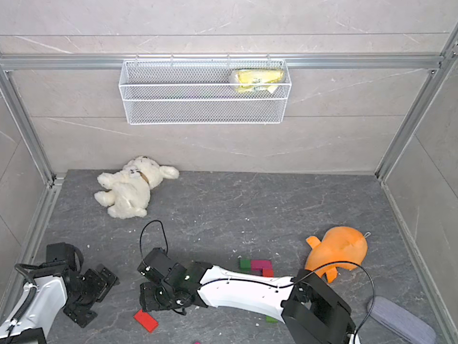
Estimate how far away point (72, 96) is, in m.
1.038
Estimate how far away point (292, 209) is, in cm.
113.6
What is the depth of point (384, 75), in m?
0.990
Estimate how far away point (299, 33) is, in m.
0.894
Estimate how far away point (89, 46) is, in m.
0.919
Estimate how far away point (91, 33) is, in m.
0.895
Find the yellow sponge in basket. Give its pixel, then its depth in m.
(251, 80), 0.864 m
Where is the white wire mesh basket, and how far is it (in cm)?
(187, 96), 90.2 cm
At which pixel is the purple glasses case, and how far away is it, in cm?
(391, 314), 87.6 cm
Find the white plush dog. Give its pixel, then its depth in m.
(126, 193), 1.046 m
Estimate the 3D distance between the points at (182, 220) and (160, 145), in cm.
27.2
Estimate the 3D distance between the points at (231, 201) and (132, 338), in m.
0.526
